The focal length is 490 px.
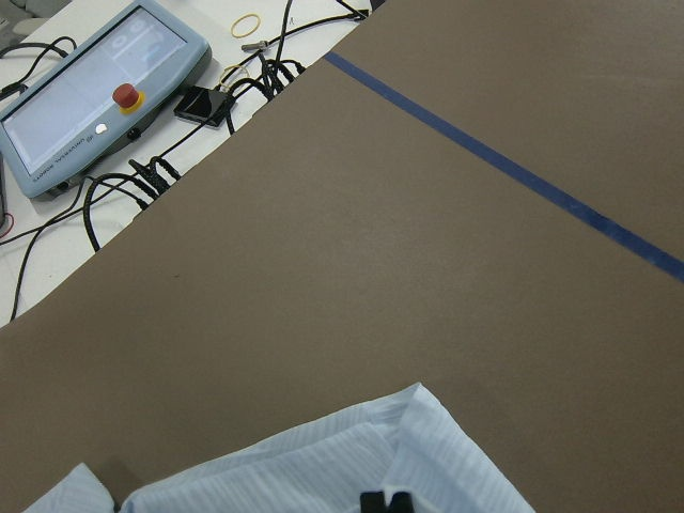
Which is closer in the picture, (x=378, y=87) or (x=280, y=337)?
(x=280, y=337)

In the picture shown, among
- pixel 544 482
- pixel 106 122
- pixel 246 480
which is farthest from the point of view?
pixel 106 122

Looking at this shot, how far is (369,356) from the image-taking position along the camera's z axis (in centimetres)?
29.0

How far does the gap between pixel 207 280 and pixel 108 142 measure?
0.35 meters

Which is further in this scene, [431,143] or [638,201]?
[431,143]

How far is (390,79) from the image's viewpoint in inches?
15.59

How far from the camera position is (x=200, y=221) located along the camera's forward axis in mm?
386

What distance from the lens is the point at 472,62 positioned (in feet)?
1.24

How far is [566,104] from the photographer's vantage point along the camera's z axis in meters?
0.33

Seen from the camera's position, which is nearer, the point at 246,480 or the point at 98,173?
the point at 246,480

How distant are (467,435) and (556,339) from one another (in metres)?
0.07

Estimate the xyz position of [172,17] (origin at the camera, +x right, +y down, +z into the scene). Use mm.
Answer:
(-237, -330, 685)

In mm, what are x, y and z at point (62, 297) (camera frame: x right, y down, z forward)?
(-222, 34, 391)

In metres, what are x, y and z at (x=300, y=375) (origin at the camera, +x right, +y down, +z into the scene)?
(-0.026, 0.073, 0.297)

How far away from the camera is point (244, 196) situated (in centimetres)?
38.4

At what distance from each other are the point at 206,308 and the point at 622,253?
263 millimetres

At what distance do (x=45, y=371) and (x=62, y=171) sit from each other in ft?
1.07

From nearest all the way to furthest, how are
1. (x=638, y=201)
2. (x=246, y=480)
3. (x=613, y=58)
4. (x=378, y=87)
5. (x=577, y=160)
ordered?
(x=246, y=480)
(x=638, y=201)
(x=577, y=160)
(x=613, y=58)
(x=378, y=87)

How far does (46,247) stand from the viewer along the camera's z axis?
0.59m

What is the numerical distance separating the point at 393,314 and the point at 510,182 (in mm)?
115

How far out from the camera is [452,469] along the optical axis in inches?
9.30

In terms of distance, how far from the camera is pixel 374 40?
16.74 inches

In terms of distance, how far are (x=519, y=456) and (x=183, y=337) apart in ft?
0.73
